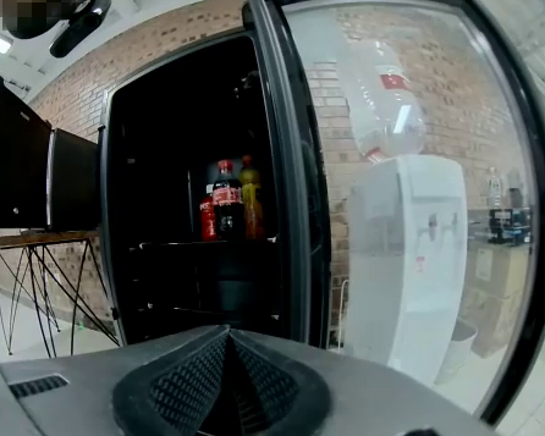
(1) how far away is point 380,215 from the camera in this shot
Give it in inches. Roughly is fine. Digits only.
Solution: 24
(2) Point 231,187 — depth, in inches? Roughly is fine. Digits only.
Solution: 14
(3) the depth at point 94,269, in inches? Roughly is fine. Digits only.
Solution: 35
